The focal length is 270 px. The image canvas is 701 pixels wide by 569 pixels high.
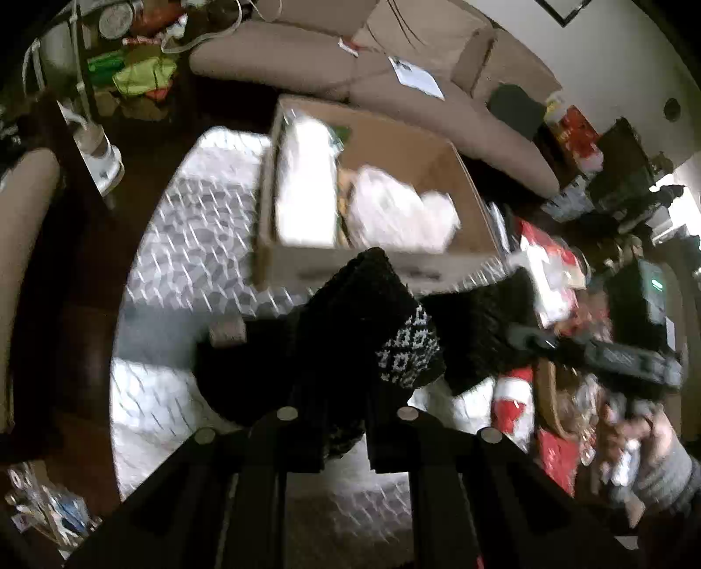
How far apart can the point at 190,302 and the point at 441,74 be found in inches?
56.50

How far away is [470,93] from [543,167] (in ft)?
1.845

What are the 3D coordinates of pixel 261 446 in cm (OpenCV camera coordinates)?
(-2.4, 4.3, 6.4)

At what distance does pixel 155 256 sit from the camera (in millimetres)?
327

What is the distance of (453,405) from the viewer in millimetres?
419

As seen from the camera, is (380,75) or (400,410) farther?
(380,75)

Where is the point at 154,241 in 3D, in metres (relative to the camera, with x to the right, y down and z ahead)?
(-0.297, -0.078, 0.333)

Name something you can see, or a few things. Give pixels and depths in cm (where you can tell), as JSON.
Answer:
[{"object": "black knit garment", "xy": [351, 342]}, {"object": "black knit sock", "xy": [364, 324]}, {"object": "cardboard box", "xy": [336, 268]}, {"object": "paper", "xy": [416, 75], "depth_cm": 87.9}, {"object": "patterned rug", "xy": [197, 245], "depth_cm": 36.2}]

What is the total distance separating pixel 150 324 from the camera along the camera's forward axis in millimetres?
296

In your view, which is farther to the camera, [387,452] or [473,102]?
[473,102]

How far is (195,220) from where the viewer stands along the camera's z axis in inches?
14.64

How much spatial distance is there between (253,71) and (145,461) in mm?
1117

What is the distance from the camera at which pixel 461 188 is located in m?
0.416

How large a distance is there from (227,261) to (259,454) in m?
0.360

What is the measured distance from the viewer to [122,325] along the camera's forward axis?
0.278 m

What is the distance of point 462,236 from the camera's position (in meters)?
0.403

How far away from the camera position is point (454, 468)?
0.055m

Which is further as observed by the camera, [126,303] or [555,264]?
[555,264]
